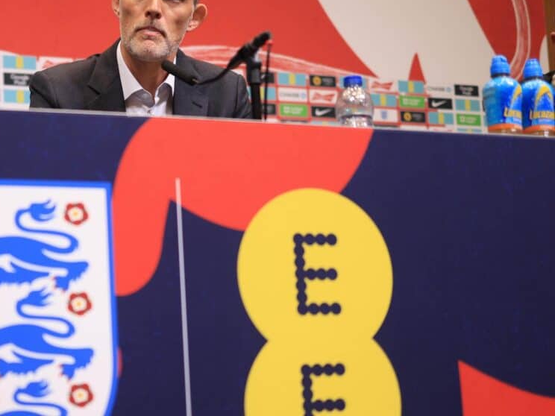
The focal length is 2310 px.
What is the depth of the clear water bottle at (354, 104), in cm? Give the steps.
Opposite edges: (354, 74), (354, 127)
Real size parallel to the image plane ~ 10.1 cm
Apparent size = 127 - 74 = 53 px
Distance = focal length * real size / apparent size = 2310 * 10.1 / 53 = 440.2 cm
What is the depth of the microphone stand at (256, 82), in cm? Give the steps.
Opposite edges: (257, 53), (257, 119)
Real size parallel to the image plane ~ 10.4 cm
Apparent size = 119 - 53 = 66 px
Distance = focal length * real size / apparent size = 2310 * 10.4 / 66 = 364.0 cm
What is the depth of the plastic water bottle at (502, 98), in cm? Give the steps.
Opposite edges: (501, 54), (502, 133)
Real size parallel to the image plane ~ 13.2 cm
Apparent size = sqrt((502 - 501)**2 + (133 - 54)**2) = 79 px
Distance = focal length * real size / apparent size = 2310 * 13.2 / 79 = 386.0 cm
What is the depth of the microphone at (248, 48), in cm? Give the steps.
Opposite edges: (227, 69), (269, 32)
Real size parallel to the image plane ~ 8.8 cm
Apparent size = sqrt((269 - 227)**2 + (69 - 32)**2) = 56 px
Distance = focal length * real size / apparent size = 2310 * 8.8 / 56 = 363.0 cm
